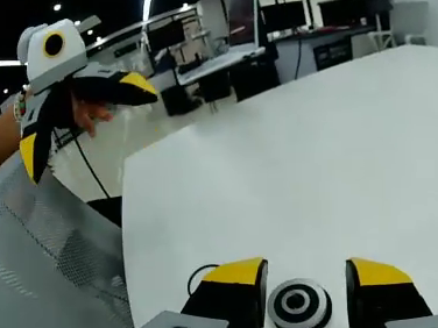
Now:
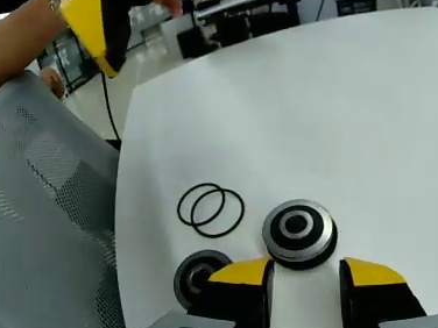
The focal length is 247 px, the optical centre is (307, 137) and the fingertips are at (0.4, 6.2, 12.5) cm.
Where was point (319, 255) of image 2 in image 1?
[317, 325]
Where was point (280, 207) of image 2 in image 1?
[281, 286]
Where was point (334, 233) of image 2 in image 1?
[329, 304]
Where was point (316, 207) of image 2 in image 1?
[311, 284]
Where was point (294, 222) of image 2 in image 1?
[293, 300]
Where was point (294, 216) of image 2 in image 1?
[293, 295]
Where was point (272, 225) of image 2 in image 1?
[275, 302]
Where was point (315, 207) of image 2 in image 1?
[310, 284]
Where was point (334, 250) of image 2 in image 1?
[330, 318]
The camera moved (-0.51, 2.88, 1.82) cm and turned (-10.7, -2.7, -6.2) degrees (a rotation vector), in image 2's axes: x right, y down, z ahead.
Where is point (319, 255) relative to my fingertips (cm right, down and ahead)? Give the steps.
Same point in image 1: (317, 325)
Lens distortion: too large to triangulate
Depth by eye ≈ 12.5 cm
Right of the camera ≈ 0.7 cm
Down from the camera ≈ 6.5 cm
From the fingertips = (right, down, depth) - fingertips = (0.7, 6.5, 12.5) - (0.4, 6.2, 12.5) = (0.3, 0.3, 0.0) cm
Between the fingers? yes
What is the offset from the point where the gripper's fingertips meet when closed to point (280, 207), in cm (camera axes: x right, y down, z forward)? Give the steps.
Same point in image 1: (281, 286)
Lens distortion: too large to triangulate
Depth by eye ≈ 14.8 cm
Right of the camera ≈ -1.7 cm
Down from the camera ≈ 4.4 cm
From the fingertips = (right, down, depth) - fingertips = (-1.7, 4.4, 14.8) - (0.4, 6.2, 12.5) = (-2.1, -1.8, 2.3) cm
Between the fingers? no
